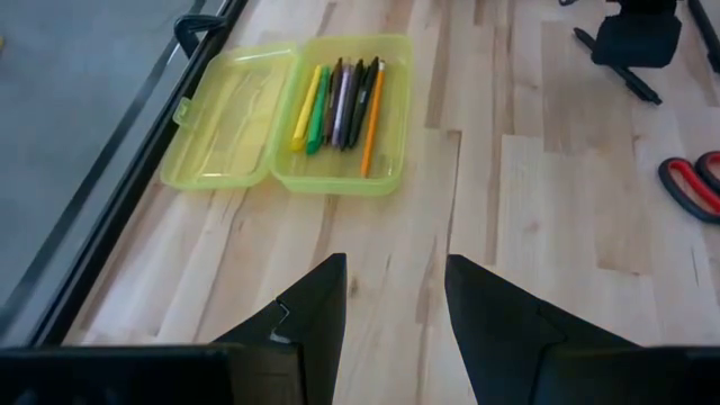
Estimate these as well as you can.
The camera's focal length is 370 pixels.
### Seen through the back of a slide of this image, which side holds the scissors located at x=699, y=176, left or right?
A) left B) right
A)

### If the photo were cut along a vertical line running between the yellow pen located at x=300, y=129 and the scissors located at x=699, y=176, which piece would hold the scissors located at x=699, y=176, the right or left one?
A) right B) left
A)

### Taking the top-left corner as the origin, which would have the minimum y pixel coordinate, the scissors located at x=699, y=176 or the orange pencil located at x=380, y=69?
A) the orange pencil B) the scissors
A)

